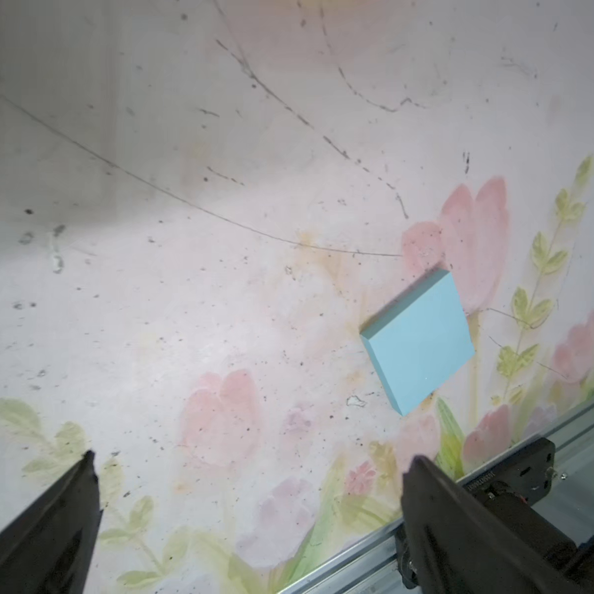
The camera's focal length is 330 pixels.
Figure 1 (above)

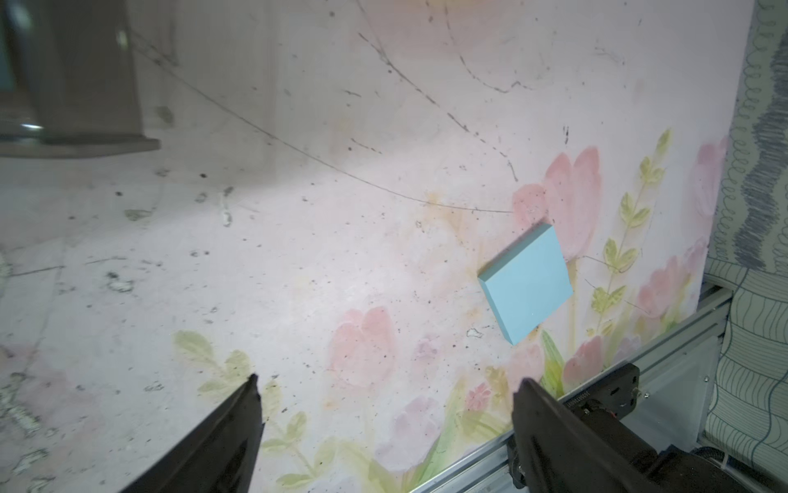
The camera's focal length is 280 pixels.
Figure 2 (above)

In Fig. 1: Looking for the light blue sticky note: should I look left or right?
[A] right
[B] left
[A] right
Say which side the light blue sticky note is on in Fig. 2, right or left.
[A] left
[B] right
[B] right
